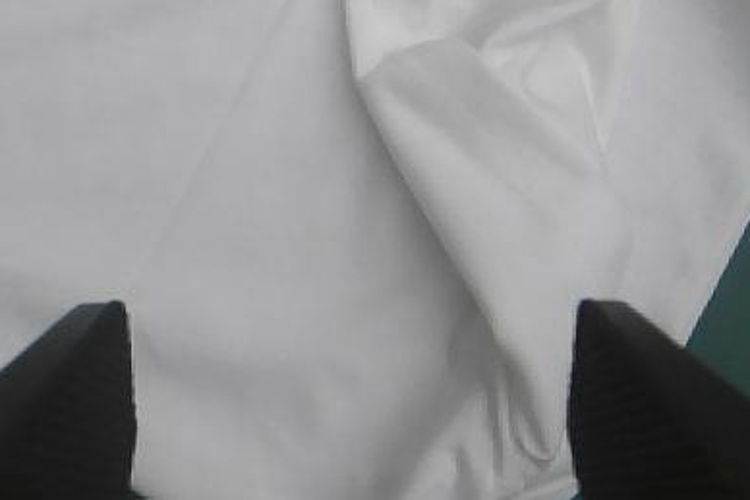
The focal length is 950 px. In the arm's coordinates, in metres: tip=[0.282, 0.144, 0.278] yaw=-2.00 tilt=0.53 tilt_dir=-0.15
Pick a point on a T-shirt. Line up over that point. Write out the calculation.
T-shirt: pixel (350, 37)
Going straight down, the gripper lands at: (425, 307)
Offset right in the image ≈ -0.024 m
Offset up in the image ≈ 0.086 m
Image right, in the arm's axes = (cos(yaw), sin(yaw)) = (cos(-2.00), sin(-2.00)) = (-0.416, -0.909)
Image up, in the arm's axes = (-sin(yaw), cos(yaw)) = (0.909, -0.416)
Move = offset right · image right + offset up · image up = -0.024 · (-0.416, -0.909) + 0.086 · (0.909, -0.416) = (0.088, -0.014) m
Target = tip + move = (0.282, 0.144) + (0.088, -0.014) = (0.370, 0.130) m
Distance to move = √(0.088² + (-0.014)²) = 0.089 m
Lined up before moving (within 0.02 m)? 0.089 ≥ 0.02, so no
